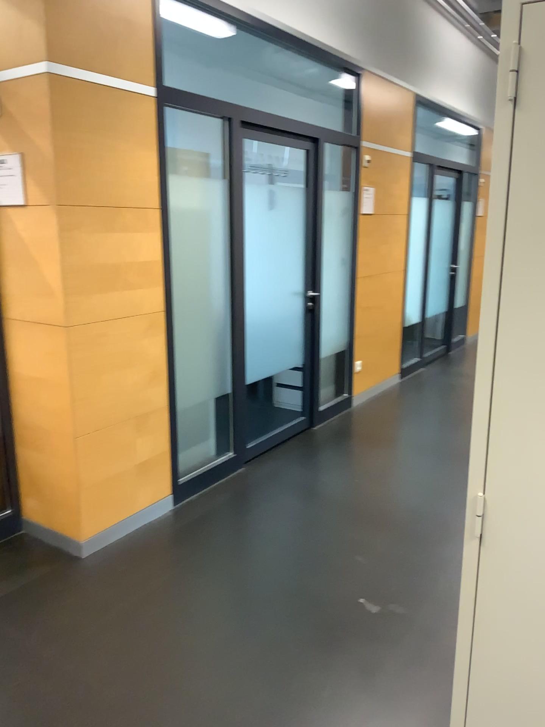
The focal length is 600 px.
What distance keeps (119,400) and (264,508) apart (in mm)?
990

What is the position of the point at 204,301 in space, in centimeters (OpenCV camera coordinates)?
(-39, -32, 351)

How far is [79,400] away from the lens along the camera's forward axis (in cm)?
271

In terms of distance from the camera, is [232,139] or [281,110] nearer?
[232,139]

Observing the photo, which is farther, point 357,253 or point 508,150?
point 357,253

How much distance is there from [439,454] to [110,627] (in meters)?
2.44

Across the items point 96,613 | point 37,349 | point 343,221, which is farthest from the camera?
point 343,221

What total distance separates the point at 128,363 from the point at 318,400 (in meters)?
1.95

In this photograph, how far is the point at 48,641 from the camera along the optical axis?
220 centimetres

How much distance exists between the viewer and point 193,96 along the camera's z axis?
3146 millimetres

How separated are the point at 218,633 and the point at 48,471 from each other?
1174 millimetres

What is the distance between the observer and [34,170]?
258 cm

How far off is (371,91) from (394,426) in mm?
2676

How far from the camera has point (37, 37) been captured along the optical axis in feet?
7.72

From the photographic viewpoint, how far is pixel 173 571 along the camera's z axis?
2654mm

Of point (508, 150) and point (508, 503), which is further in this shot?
point (508, 503)

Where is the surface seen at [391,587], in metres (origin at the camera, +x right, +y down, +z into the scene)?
(0.50, 0.97, 2.54)

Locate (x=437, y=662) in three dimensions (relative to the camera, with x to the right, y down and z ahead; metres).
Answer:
(0.58, 1.07, 2.11)

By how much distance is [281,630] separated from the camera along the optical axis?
7.42ft

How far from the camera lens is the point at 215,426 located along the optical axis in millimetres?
3684

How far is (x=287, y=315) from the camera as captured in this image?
4328 millimetres

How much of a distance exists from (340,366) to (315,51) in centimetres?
224

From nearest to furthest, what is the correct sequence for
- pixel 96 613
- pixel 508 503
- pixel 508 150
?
pixel 508 150, pixel 508 503, pixel 96 613
